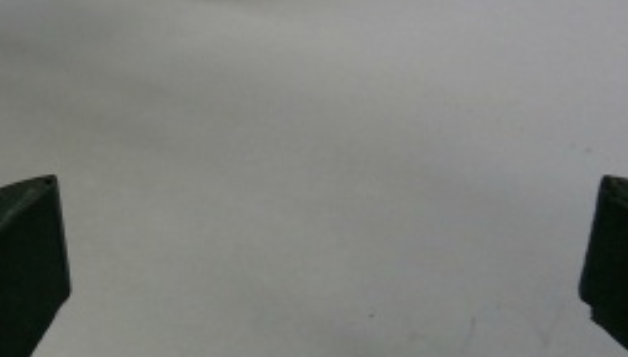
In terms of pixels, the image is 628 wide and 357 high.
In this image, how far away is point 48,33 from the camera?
259 mm

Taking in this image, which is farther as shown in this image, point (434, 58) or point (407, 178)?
point (434, 58)

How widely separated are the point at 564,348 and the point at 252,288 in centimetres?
8.5

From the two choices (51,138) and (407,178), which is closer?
(407,178)

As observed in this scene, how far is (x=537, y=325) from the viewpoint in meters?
0.15

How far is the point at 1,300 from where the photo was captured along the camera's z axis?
0.07m

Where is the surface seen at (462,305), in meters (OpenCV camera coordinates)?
(0.041, 0.035, 0.157)

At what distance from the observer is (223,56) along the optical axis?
0.781 feet

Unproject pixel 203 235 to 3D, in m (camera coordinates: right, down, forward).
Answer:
(-0.036, 0.019, 0.176)

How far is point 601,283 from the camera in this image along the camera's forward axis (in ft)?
0.30

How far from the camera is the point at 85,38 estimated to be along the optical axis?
0.26 meters

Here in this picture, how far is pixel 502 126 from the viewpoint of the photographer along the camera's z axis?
7.92 inches

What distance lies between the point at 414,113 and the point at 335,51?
51mm

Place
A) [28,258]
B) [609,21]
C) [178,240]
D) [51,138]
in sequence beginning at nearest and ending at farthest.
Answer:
[28,258], [178,240], [51,138], [609,21]

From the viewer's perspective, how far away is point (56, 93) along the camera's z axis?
229 mm

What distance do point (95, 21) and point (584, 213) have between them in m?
0.23

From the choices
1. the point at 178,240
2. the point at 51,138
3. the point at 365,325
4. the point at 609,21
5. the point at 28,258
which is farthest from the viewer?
the point at 609,21

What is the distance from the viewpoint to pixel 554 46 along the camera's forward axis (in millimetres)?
229

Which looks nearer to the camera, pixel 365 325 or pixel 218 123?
pixel 365 325

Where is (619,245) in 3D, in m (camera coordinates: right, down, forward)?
(0.047, 0.010, 0.087)

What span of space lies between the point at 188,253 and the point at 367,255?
0.06 m

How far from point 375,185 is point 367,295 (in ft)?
0.14

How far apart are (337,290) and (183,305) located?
46 millimetres
